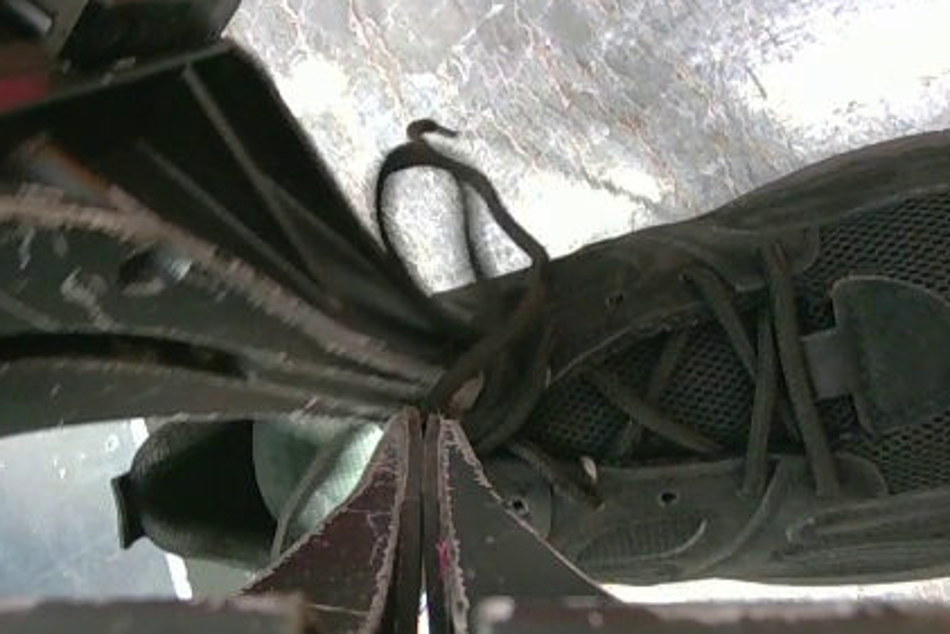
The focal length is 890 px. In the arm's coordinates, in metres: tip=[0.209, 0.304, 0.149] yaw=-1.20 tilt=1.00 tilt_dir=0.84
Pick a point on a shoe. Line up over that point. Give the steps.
Shoe: at (876, 371)
Spot straight below the gripper: (541, 416)
Offset right in the image ≈ 0.060 m
Offset up in the image ≈ 0.010 m
Image right, in the arm's axes = (cos(yaw), sin(yaw)) = (cos(-1.20), sin(-1.20)) = (0.362, -0.932)
Image up, in the arm's axes = (-sin(yaw), cos(yaw)) = (0.932, 0.362)
Move = offset right * image right + offset up * image up = 0.060 * (0.362, -0.932) + 0.010 * (0.932, 0.362) = (0.031, -0.052) m
Target = tip + move = (0.209, 0.304) + (0.031, -0.052) = (0.240, 0.252) m
Length of the move = sqrt(0.031^2 + (-0.052)^2) = 0.061 m
Already lined up (within 0.02 m)? 0.061 >= 0.02, so no
